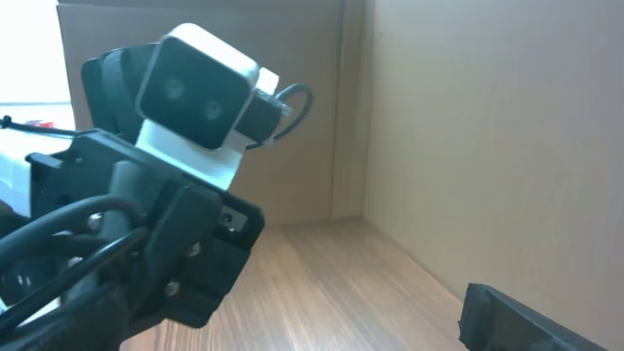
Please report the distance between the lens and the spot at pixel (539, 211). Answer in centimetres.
It's roughly 59.9cm from the lens.
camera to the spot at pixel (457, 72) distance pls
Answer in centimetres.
Maybe 73.7cm.
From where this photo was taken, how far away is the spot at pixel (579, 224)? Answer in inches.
21.3in or so.
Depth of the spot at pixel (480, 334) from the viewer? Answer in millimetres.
Close to 91mm.
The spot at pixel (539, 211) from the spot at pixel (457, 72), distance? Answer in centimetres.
Approximately 31.5cm.
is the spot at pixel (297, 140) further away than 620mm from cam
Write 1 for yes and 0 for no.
1
